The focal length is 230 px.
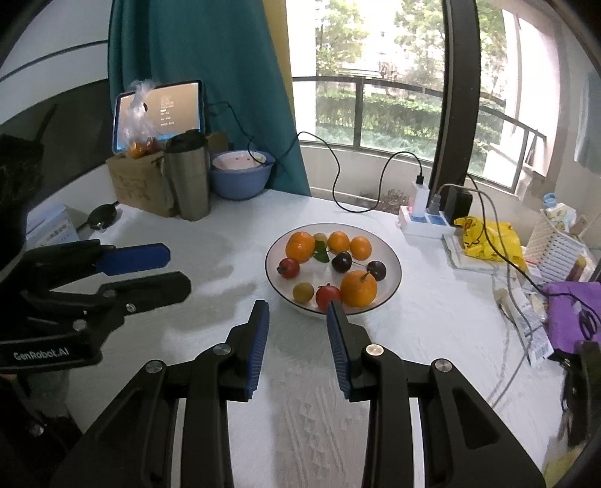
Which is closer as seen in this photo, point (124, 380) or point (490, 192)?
point (124, 380)

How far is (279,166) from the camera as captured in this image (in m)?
0.489

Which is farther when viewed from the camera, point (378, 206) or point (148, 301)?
point (378, 206)

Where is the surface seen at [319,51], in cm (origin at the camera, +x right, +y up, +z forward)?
(18.6, 159.7, 140.0)

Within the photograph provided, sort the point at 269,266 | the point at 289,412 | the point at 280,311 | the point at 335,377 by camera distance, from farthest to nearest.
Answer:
the point at 269,266 → the point at 280,311 → the point at 335,377 → the point at 289,412

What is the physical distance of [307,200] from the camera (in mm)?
499

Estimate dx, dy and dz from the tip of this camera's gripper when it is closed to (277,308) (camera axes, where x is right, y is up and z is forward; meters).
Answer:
(-0.025, -0.039, 0.141)

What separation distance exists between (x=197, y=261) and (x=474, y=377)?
40.9 centimetres

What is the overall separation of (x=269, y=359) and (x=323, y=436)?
9.6 cm

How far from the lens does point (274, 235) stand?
393mm

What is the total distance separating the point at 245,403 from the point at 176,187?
37.5 centimetres

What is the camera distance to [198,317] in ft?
0.833

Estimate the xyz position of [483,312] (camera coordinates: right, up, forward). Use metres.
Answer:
(0.261, -0.093, 0.235)

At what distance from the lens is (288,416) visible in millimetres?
167

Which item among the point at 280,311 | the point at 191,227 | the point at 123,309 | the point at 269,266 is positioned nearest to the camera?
the point at 123,309

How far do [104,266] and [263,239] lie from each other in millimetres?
274

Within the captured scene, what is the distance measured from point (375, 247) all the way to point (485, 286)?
0.200m

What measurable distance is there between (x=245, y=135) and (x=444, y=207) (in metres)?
0.515

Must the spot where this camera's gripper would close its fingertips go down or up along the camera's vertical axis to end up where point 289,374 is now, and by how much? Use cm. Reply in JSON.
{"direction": "down", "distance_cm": 9.1}

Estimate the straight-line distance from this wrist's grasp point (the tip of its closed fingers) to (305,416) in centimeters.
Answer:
12.4

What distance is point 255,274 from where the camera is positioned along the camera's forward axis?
0.316 metres

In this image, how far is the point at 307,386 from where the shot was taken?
192mm

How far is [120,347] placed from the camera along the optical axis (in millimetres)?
203

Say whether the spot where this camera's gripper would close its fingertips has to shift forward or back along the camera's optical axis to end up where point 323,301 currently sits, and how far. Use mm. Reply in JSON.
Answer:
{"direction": "forward", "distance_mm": 121}

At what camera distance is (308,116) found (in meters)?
1.816

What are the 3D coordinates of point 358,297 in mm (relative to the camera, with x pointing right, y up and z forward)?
(68, -57, 245)
